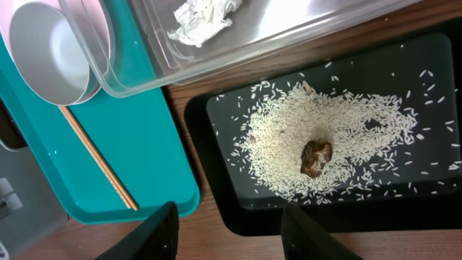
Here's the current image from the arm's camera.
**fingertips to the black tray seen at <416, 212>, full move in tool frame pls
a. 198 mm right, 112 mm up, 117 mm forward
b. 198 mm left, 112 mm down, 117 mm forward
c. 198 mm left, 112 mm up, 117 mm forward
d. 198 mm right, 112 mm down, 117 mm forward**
d.

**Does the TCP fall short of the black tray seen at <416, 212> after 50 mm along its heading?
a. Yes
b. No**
a.

